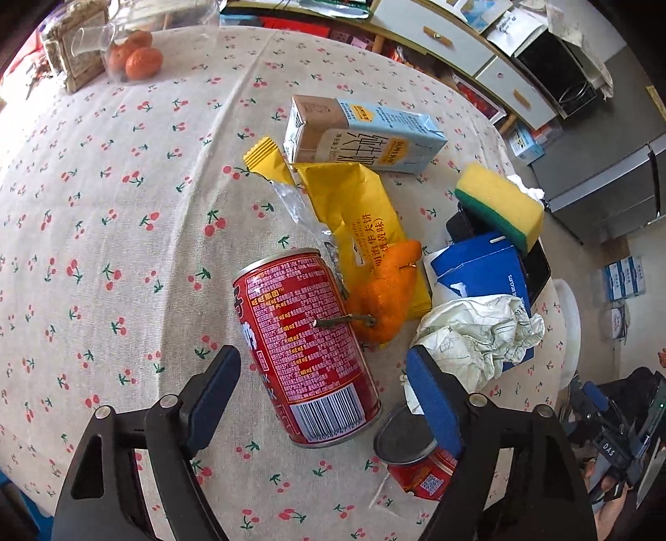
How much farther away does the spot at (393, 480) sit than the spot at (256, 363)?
30 millimeters
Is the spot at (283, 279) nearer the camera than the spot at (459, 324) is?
yes
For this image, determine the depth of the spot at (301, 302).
102 millimeters
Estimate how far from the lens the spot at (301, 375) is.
97 millimeters
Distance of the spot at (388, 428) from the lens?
139 millimeters
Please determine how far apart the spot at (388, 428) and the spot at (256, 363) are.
96 millimeters
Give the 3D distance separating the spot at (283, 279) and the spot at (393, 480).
161 millimeters
